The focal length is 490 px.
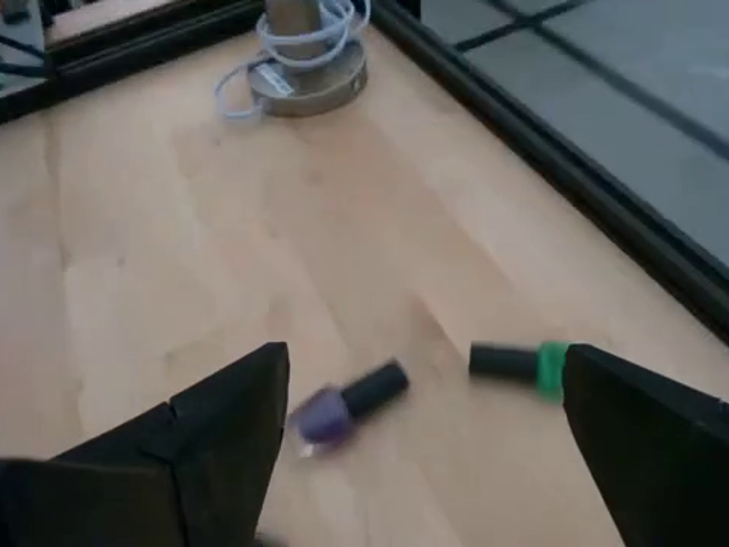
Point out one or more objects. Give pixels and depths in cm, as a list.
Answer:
- purple bottle (340, 409): 22.2 cm

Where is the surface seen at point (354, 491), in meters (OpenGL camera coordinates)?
(-0.004, -0.095, -0.214)

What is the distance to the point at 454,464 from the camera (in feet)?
0.704

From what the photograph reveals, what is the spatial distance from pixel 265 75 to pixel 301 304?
207 millimetres

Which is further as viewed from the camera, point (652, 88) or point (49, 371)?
point (652, 88)

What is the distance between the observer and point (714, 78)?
62.81 inches

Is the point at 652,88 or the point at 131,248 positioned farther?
the point at 652,88

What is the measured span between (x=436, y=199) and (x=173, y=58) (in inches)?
12.08

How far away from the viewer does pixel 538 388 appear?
0.227 meters

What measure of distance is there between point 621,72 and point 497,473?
1862 millimetres

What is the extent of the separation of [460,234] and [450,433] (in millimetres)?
118

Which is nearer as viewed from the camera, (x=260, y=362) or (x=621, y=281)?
(x=260, y=362)

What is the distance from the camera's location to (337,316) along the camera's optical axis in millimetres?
268

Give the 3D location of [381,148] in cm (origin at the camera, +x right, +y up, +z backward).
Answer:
(1.2, 8.8, -34.4)

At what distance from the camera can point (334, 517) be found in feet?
0.686

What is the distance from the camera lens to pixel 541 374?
22.1cm

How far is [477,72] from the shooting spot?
35.3 centimetres

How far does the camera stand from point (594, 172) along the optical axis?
0.280 m
